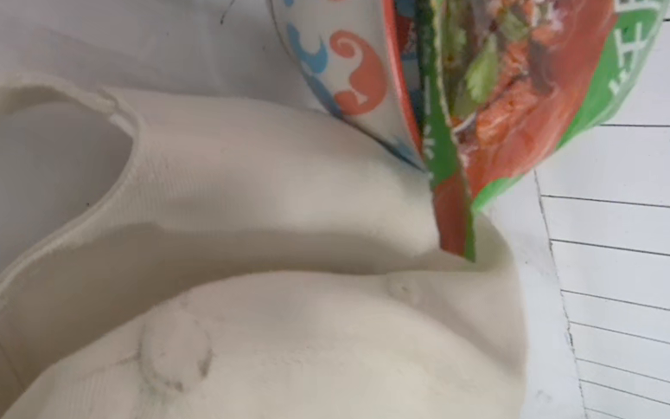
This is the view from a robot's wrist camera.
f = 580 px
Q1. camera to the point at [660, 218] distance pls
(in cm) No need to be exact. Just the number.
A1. 48

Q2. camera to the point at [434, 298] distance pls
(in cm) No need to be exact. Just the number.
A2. 15

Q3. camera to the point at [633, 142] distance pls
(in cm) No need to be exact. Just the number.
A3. 44

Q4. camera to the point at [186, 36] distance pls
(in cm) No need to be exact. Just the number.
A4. 15

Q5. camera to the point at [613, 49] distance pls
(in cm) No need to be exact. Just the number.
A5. 16

